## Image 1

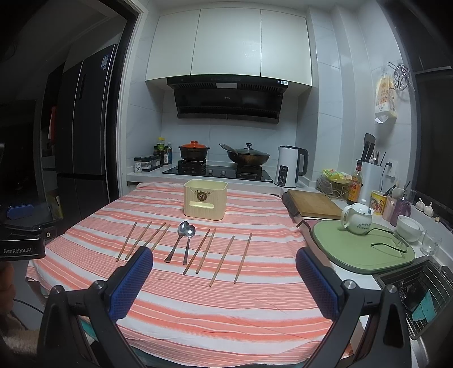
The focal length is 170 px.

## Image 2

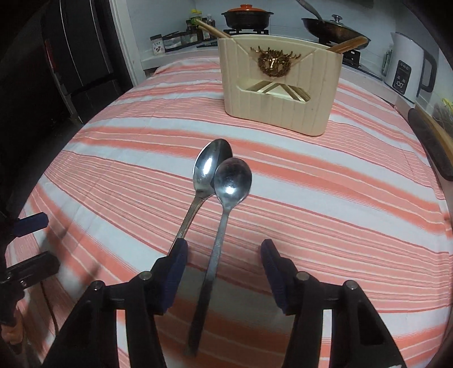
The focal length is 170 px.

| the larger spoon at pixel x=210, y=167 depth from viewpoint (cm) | 16.9 |
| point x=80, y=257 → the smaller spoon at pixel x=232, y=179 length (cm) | 19.2 |
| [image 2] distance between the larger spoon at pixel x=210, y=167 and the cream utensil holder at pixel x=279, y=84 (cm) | 13.6 |
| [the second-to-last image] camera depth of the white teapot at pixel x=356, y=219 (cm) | 42.4 |
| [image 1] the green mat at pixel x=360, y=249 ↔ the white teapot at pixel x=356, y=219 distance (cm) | 10.8 |
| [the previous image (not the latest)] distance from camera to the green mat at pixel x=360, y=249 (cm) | 35.9 |
